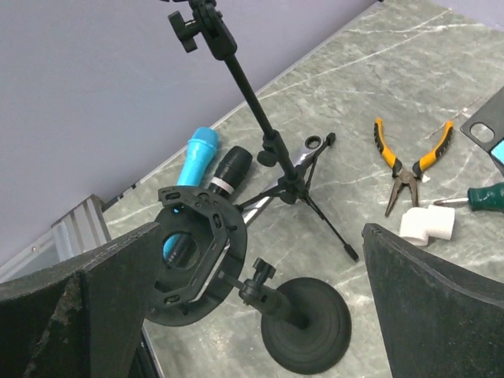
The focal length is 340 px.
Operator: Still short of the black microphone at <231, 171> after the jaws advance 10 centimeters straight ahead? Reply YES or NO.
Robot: YES.
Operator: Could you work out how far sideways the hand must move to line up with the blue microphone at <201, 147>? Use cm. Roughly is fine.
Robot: left: 11
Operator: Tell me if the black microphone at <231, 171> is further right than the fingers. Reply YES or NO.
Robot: NO.
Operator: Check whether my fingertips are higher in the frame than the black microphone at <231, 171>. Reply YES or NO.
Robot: NO.
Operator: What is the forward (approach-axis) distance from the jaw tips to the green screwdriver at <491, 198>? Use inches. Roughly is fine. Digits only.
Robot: 6
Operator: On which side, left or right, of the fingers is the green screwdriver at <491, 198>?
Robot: right
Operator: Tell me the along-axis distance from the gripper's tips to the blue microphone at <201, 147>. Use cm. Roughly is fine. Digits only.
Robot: 33
